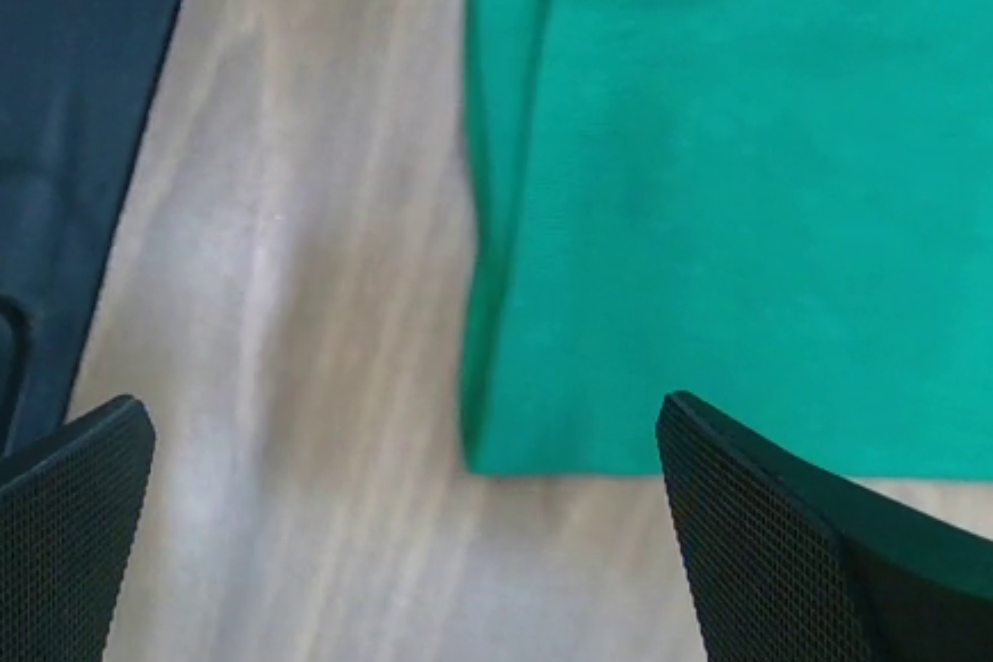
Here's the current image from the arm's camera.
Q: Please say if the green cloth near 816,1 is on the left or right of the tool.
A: Right
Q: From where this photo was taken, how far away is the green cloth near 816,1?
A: 0.181 meters
